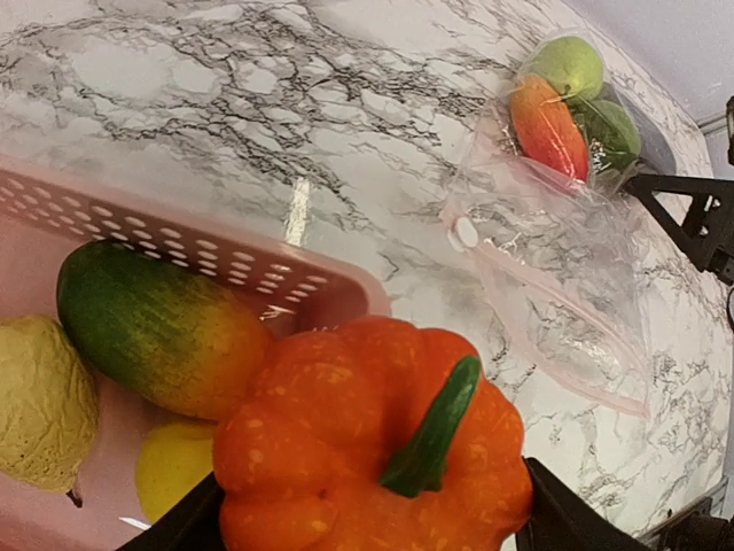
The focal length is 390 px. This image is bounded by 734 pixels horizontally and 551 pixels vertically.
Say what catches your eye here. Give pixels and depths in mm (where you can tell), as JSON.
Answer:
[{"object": "green-orange mango", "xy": [155, 327], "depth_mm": 131}, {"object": "basket", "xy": [207, 247], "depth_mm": 137}, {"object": "orange pumpkin", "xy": [345, 437], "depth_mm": 68}, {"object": "pale yellow pear", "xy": [41, 402]}]

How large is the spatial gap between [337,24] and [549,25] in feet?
0.996

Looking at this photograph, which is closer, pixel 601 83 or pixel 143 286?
pixel 143 286

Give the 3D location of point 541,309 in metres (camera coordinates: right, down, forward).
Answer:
(0.133, 0.020, 0.287)

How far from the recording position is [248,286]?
0.180 meters

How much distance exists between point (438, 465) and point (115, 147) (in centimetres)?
23.2

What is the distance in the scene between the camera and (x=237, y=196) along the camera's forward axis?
0.210 metres

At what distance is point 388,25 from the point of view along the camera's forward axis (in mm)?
273

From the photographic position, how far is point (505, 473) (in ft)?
0.244

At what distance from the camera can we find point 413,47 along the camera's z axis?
0.279 metres

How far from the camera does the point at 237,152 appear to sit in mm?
213

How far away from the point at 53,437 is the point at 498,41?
0.450 meters

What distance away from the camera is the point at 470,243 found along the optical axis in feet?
0.631

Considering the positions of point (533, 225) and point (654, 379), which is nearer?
point (533, 225)

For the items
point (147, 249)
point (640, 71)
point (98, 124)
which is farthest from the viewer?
point (640, 71)

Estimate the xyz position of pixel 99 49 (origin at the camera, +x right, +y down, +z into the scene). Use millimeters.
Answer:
(-185, -157, 182)

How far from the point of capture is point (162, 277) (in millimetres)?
142

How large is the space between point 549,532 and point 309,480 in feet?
0.177
